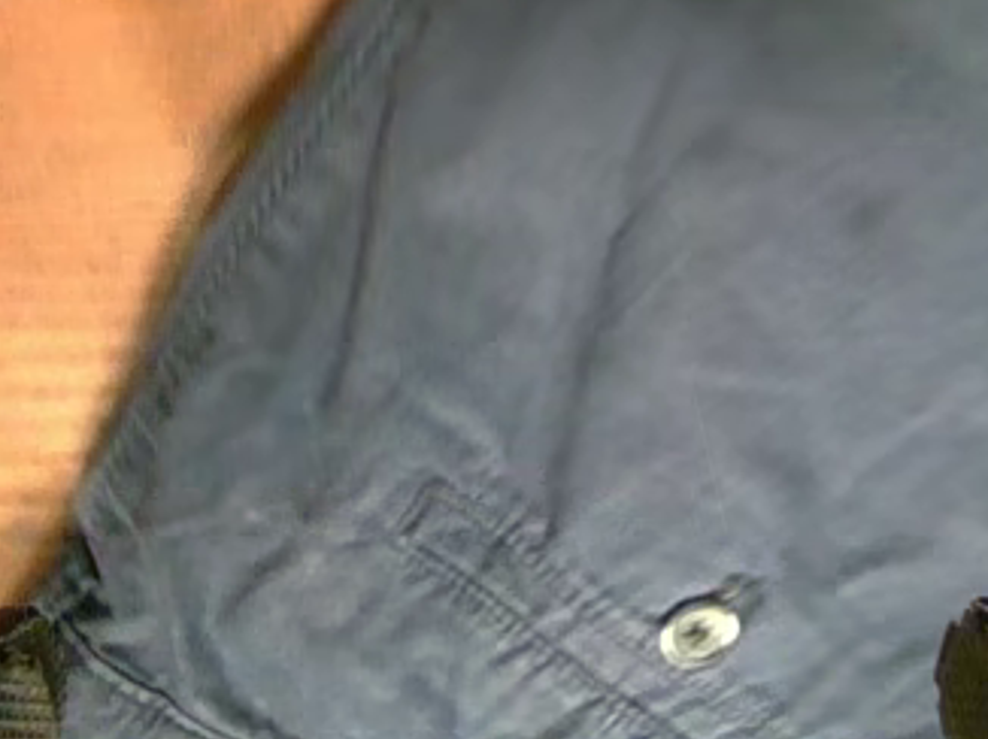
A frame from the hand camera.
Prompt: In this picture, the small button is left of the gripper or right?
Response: right

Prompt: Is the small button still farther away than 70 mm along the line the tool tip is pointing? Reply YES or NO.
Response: YES

